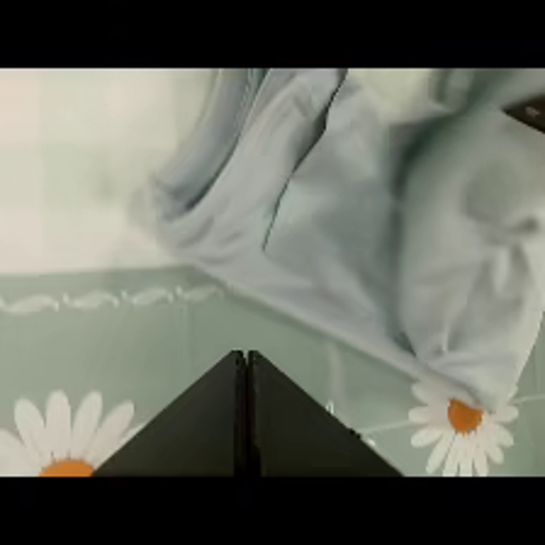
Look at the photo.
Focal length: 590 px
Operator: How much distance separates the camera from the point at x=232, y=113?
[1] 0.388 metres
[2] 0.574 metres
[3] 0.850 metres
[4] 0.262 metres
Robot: [1] 0.388 metres
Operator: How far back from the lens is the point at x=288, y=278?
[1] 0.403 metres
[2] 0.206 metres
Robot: [1] 0.403 metres
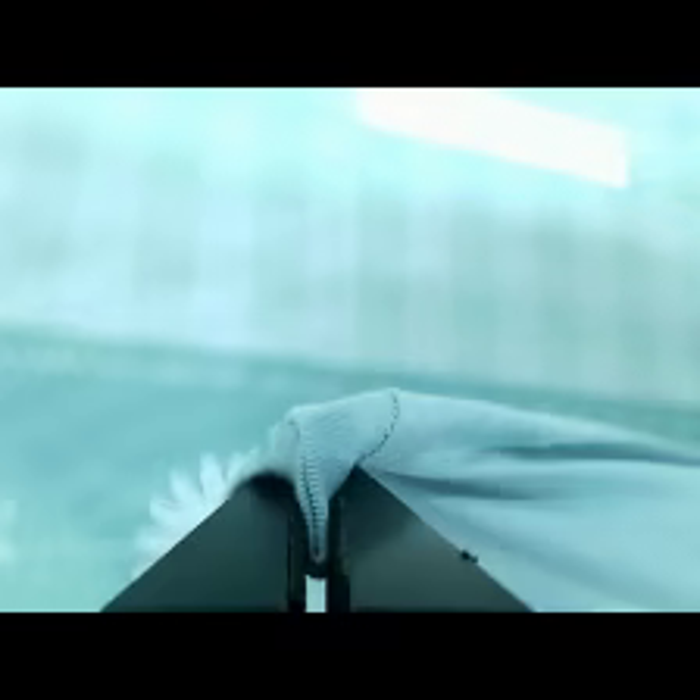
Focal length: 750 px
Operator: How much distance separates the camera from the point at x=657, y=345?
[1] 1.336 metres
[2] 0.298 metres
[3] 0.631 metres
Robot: [3] 0.631 metres
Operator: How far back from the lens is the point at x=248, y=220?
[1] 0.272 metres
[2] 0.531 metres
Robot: [2] 0.531 metres
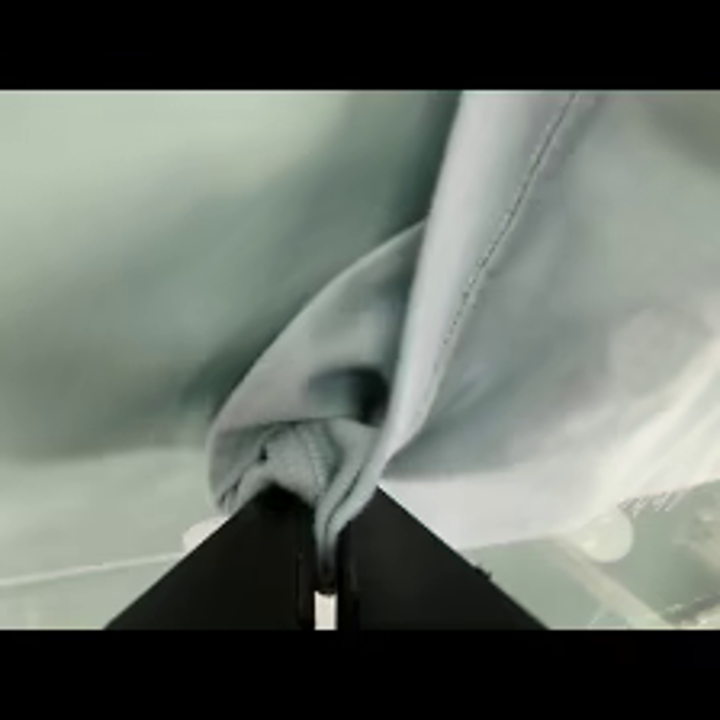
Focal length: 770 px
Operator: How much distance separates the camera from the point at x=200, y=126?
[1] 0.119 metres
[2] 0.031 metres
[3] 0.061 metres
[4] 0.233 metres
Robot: [1] 0.119 metres
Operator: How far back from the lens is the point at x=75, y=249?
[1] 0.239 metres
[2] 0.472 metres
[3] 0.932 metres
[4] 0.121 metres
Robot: [4] 0.121 metres
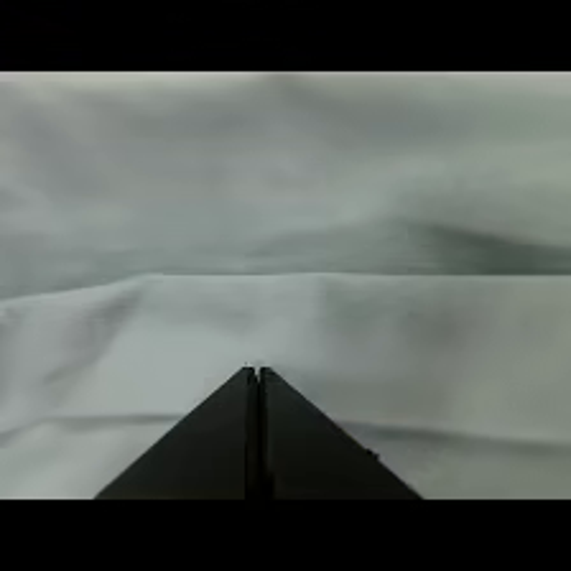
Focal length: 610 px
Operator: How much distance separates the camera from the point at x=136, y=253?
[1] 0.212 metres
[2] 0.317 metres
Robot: [1] 0.212 metres
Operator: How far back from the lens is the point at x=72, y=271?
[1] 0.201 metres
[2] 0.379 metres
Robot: [1] 0.201 metres
